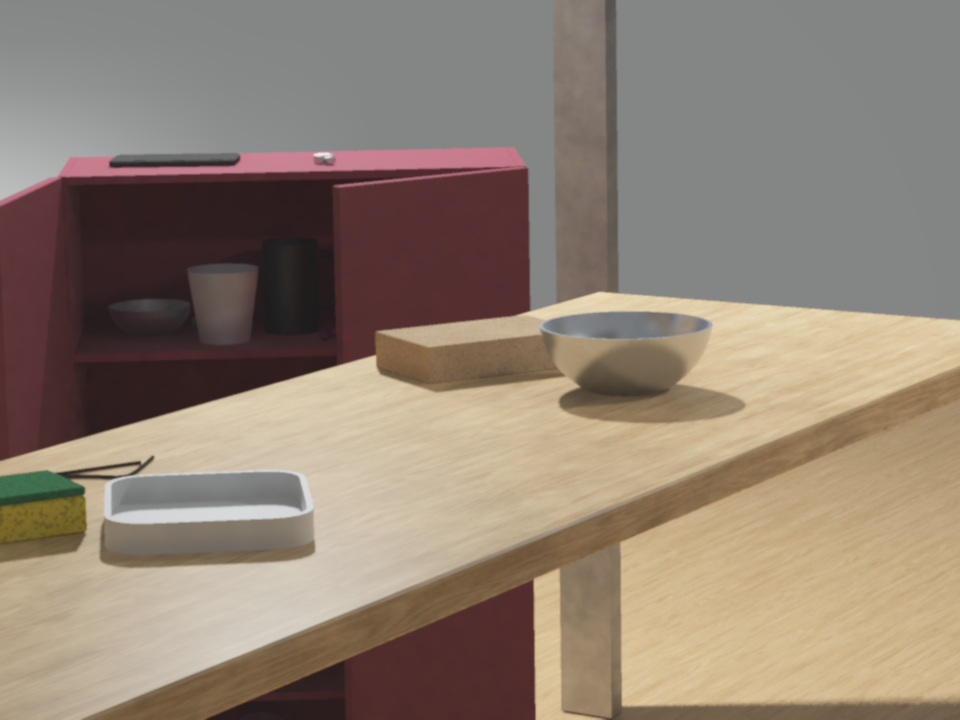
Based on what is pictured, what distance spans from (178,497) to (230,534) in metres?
0.157

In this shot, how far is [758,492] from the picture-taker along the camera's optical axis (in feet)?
18.891

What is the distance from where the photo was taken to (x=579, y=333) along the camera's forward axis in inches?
106.37

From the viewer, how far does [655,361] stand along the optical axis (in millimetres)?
2583

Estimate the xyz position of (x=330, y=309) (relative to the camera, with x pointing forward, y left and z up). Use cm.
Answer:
(384.4, 18.8, 6.3)

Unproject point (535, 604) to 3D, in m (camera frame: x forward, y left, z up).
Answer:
(4.973, -0.090, -0.397)

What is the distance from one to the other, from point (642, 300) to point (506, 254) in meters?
0.498

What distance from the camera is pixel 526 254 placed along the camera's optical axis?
362.3 cm

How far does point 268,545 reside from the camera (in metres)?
2.096

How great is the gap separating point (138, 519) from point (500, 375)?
2.016 ft

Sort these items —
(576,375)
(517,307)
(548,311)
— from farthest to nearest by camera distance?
(517,307) > (548,311) > (576,375)

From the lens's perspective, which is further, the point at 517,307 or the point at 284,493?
the point at 517,307

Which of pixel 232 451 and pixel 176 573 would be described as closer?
pixel 176 573

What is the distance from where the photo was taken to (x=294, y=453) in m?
2.410

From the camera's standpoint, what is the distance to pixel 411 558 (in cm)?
206.5

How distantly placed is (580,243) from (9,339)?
3.584 ft

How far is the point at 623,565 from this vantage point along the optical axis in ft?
17.126

